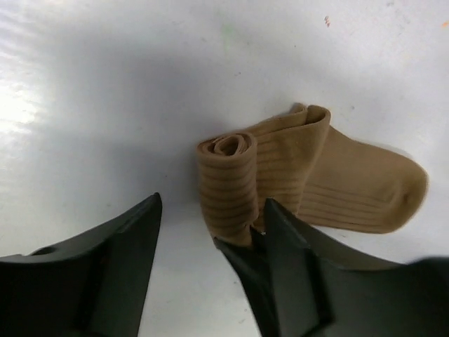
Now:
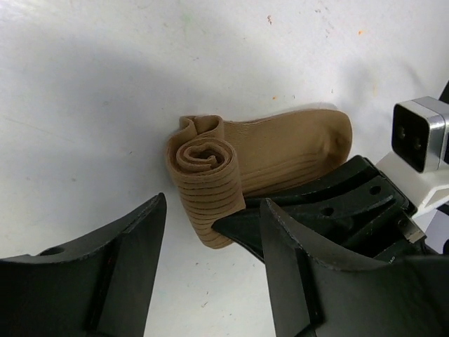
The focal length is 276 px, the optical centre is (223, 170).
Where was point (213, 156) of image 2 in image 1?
moved
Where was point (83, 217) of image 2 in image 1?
hidden
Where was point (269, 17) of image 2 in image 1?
[326, 18]
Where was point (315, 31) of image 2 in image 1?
[384, 28]
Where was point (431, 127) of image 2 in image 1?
out of view
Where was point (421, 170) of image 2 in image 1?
out of view
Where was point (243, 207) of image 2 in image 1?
moved
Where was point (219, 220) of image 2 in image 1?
moved
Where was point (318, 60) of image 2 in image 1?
[385, 63]
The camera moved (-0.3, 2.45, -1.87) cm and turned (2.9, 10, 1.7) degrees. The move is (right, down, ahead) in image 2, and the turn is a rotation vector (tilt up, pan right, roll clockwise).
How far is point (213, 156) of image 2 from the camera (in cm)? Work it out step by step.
Match in image 1: it moved, so can't triangulate
Depth ≈ 17.6 cm
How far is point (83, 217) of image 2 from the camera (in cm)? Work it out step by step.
Match in image 1: hidden, so can't triangulate
Depth ≈ 17.0 cm
